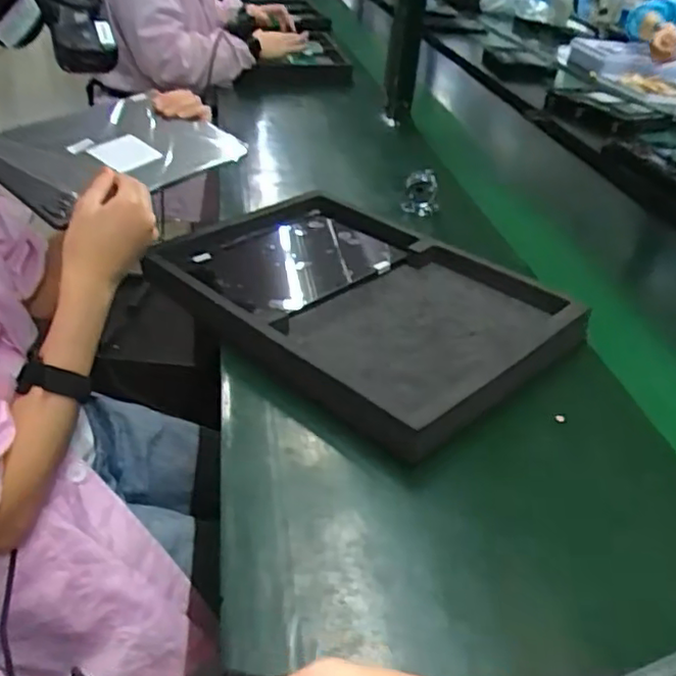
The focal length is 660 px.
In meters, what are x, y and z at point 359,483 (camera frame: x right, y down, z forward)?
(0.018, 0.118, 0.532)

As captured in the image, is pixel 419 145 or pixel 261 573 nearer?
pixel 261 573

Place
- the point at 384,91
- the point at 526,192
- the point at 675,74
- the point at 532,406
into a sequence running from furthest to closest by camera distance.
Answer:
the point at 675,74
the point at 384,91
the point at 526,192
the point at 532,406

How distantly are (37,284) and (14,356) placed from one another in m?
0.104

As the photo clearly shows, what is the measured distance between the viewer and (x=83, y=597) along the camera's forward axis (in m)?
0.620

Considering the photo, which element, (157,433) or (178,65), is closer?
(157,433)

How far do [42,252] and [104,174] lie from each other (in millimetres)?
156

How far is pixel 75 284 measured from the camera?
58.2 cm

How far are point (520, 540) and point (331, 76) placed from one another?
1.218 m

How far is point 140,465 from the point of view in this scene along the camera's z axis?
2.572ft

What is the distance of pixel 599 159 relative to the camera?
1225 mm

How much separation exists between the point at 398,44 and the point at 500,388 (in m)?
0.825

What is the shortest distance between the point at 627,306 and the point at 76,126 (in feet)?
2.807

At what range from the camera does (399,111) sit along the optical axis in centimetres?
127.2

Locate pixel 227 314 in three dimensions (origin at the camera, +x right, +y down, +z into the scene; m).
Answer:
(-0.112, -0.024, 0.663)

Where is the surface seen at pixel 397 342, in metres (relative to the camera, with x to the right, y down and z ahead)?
(0.062, 0.005, 0.682)

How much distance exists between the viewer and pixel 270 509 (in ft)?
1.649

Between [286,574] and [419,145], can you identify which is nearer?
[286,574]

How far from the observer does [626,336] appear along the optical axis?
105.7 cm

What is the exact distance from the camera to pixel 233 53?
1360 millimetres

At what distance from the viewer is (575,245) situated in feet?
3.605

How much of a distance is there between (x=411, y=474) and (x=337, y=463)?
62mm

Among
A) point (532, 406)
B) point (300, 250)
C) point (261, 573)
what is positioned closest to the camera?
point (261, 573)
